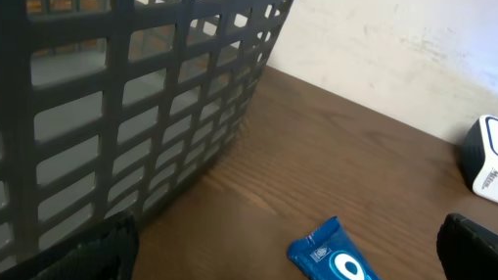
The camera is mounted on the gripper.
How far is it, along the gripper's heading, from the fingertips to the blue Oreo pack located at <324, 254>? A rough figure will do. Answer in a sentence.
Moving straight along its axis, the tool tip reaches the level of the blue Oreo pack located at <324, 254> after 5 in.
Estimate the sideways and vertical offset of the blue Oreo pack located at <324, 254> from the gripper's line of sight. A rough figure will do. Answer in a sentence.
Centering the claw on the blue Oreo pack located at <324, 254> means moving it 1 in to the right and 6 in down.
